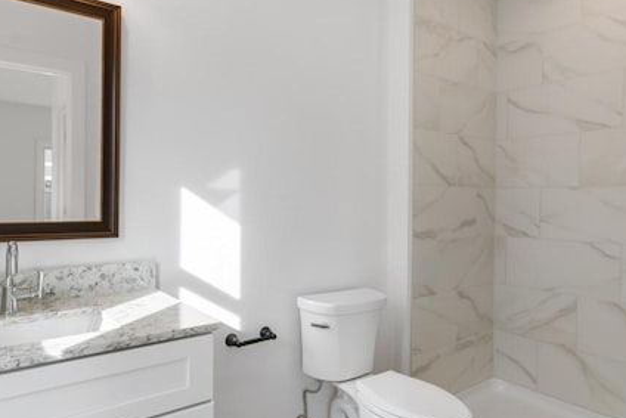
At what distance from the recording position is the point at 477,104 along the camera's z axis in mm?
2689

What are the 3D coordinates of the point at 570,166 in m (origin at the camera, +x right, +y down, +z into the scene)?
(1.41, -0.24, 2.52)

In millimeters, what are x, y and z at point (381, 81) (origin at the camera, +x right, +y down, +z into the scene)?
(361, -680, 2394)

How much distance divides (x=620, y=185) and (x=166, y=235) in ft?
7.30

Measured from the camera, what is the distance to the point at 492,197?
2.84 metres

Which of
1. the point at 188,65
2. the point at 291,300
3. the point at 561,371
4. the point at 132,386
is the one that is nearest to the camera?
the point at 132,386

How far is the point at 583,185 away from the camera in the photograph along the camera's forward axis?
8.11 ft

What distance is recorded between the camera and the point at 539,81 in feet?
8.65

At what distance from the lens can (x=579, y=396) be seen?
2.50 m

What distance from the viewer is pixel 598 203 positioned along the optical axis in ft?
7.94

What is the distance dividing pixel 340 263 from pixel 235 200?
2.18 feet

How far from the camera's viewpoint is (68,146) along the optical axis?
4.87 feet

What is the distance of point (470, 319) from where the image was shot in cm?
268

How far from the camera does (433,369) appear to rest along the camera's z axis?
247 centimetres

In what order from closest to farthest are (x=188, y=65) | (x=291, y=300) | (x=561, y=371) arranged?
(x=188, y=65)
(x=291, y=300)
(x=561, y=371)

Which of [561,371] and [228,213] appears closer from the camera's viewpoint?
[228,213]

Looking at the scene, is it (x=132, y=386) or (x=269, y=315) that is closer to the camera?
(x=132, y=386)

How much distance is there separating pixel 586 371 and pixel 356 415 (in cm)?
136

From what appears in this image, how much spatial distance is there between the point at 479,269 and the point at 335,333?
48.1 inches

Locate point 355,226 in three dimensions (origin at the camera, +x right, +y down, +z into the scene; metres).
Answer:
(0.21, 0.09, 2.29)

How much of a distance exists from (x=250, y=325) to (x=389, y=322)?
84cm

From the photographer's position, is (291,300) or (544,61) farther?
(544,61)

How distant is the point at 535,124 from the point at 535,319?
114 cm
